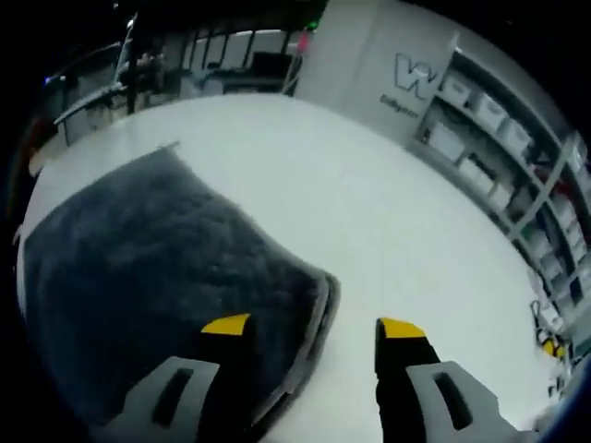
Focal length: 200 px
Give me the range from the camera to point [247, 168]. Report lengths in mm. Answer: Roughly 281 millimetres from the viewpoint.
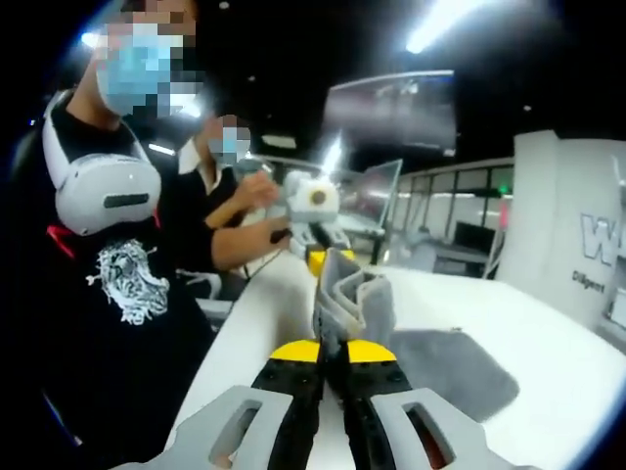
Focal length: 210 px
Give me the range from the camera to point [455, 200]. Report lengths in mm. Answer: Roughly 3720 millimetres from the viewpoint.
